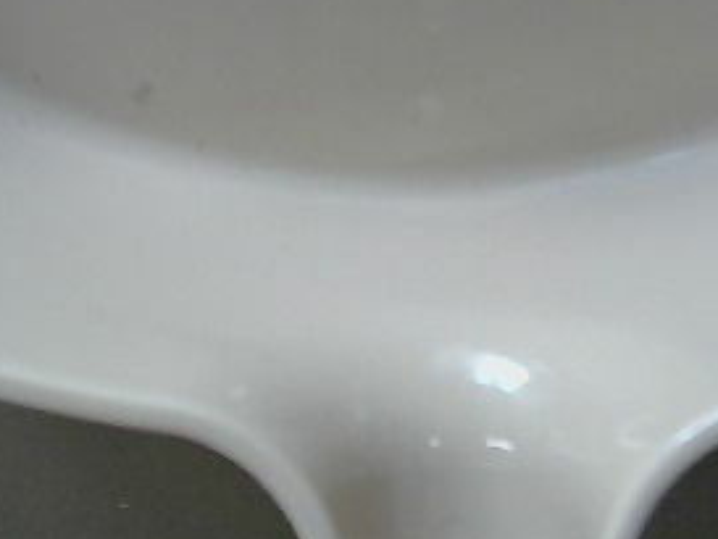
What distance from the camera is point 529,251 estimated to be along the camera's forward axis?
0.523 feet

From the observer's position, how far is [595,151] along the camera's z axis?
0.547 feet

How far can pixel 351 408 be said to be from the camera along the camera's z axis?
14.2cm

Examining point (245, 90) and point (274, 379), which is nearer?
point (274, 379)

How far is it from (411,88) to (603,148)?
27 mm

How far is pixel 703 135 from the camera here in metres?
0.167

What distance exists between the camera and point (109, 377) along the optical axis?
0.478 feet

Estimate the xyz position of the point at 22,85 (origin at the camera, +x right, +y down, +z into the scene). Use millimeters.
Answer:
(-45, -24, 165)

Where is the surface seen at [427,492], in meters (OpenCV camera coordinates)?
(0.008, 0.026, 0.140)

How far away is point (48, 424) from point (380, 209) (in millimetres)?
63

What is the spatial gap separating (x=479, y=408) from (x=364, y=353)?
15 millimetres

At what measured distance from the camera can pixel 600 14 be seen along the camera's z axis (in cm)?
16.3

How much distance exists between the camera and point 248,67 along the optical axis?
0.163 meters

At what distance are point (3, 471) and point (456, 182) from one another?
84 mm

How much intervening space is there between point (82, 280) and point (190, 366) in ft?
0.062

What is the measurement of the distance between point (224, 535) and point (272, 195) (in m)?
0.058

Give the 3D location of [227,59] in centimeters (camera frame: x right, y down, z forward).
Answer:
(-1.7, -2.8, 16.3)

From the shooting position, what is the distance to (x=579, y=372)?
0.149 meters

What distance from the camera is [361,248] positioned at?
0.526 feet
